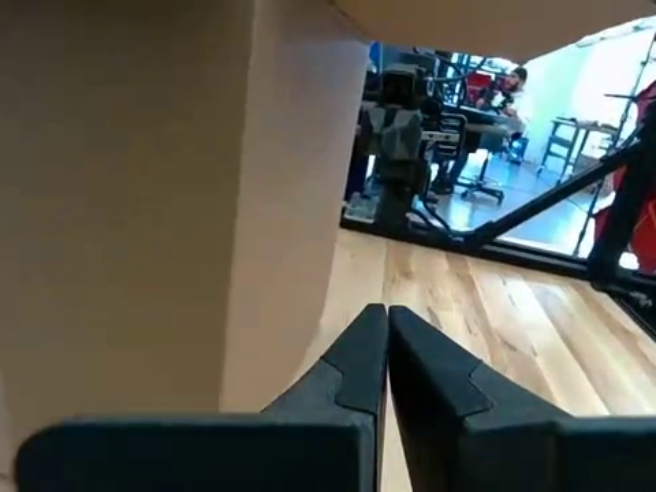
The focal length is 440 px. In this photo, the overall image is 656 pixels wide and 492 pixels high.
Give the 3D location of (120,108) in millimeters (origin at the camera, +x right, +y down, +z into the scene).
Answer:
(-74, -49, 162)

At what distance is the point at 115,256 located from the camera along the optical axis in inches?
7.42

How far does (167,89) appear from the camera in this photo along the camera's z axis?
0.517 feet

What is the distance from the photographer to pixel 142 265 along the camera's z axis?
0.188m

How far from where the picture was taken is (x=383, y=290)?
54.9cm

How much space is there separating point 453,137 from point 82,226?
47.8 cm

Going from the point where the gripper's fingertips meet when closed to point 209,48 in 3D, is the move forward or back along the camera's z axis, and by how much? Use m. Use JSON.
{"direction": "forward", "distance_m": 0.043}

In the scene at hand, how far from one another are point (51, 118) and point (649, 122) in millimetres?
841

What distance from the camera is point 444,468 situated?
0.064 metres

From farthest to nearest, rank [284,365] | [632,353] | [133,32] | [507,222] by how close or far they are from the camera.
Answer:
[507,222] > [632,353] > [284,365] > [133,32]

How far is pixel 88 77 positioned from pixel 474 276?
0.578 metres

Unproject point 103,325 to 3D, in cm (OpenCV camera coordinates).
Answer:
(-10.1, 3.6, 20.3)

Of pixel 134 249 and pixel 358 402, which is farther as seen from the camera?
pixel 134 249

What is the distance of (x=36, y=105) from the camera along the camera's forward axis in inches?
6.54

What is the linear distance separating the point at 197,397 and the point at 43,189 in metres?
0.112

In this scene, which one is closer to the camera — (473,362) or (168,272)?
(473,362)

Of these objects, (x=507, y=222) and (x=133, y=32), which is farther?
(x=507, y=222)

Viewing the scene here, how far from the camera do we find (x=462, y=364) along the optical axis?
0.072 m

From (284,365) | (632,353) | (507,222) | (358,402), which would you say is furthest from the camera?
(507,222)

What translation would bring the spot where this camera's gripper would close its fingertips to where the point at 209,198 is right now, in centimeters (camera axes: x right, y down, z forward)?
(-6.2, -3.8, 6.6)

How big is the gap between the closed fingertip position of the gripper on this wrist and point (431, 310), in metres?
0.428

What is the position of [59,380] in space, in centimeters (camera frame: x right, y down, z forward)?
(-12.7, 6.4, 21.4)

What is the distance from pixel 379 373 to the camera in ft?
0.229

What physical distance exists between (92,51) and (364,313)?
0.134 meters

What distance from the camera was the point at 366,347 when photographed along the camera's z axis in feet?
0.263

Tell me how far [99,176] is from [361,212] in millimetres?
619

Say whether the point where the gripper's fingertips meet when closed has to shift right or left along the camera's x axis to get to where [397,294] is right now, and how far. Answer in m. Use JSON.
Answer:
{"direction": "right", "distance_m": 0.070}
